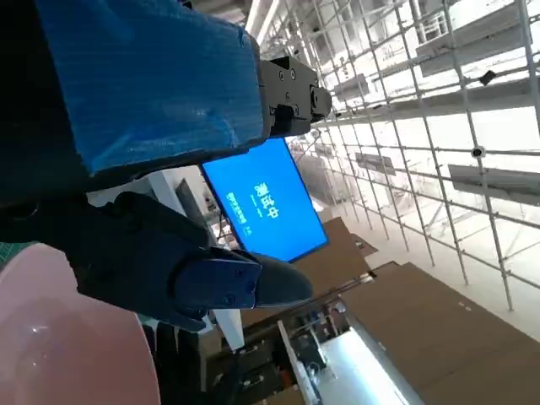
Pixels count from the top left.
closer: the point at 320,266 or the point at 482,18 ... The point at 482,18.
greater camera distance (the point at 495,302, the point at 73,375) ... The point at 495,302.
distance the point at 494,303 to the point at 495,302 ... 0.02 m.
the point at 536,170 z-depth ... 2.64 m.
the point at 494,303 distance from viewpoint ... 3.08 m.
3D distance between the point at 536,170 and the point at 482,18 ... 1.26 m.
